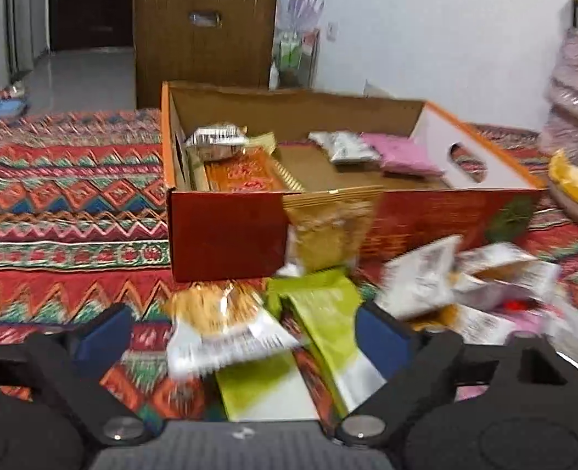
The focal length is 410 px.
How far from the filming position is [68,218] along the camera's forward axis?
0.295 metres

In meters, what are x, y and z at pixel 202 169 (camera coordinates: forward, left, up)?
(0.369, 0.079, 0.060)

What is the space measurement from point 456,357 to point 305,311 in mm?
147

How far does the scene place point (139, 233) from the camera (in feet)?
0.969

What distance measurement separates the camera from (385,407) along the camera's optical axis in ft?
0.226

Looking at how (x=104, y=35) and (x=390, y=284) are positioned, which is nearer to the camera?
(x=390, y=284)

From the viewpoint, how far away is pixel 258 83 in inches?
41.86

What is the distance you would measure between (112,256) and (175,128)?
0.473 feet

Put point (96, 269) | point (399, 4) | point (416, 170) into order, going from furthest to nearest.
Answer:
1. point (399, 4)
2. point (416, 170)
3. point (96, 269)

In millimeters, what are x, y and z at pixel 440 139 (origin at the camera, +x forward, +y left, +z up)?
(459, -183, 111)

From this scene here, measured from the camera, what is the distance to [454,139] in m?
0.439

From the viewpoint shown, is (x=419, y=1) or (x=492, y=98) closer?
(x=492, y=98)

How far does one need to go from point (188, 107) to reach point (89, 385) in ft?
1.250

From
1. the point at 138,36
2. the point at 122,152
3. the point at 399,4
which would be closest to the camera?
the point at 122,152

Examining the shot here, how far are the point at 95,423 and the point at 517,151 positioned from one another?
2.331 ft

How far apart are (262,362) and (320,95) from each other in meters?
0.332

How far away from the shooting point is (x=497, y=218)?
12.39 inches

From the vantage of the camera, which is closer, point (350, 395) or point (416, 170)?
point (350, 395)

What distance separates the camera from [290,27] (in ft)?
6.977

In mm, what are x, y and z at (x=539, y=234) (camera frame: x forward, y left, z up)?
(390, -276, -4)

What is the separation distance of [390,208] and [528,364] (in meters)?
0.193

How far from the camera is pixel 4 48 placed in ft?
7.630

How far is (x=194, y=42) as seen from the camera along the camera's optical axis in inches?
37.88
